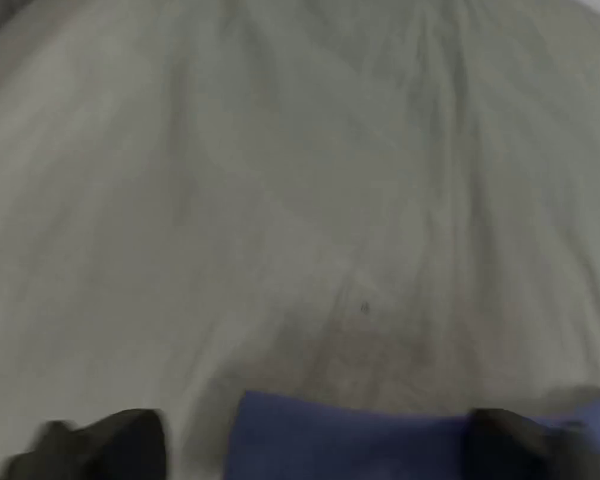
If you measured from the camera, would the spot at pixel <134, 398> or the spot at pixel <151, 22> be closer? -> The spot at pixel <134, 398>
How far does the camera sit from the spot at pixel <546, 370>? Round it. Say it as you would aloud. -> Twelve centimetres
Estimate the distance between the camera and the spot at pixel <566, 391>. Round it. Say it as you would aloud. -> Eleven centimetres
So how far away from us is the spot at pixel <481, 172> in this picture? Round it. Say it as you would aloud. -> Seventeen centimetres
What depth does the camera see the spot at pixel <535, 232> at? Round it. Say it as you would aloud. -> Fifteen centimetres
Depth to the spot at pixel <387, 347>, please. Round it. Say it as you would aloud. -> Twelve centimetres
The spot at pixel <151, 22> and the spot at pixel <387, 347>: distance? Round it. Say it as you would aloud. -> Thirty-one centimetres
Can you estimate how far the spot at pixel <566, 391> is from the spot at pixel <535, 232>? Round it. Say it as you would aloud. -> Eight centimetres
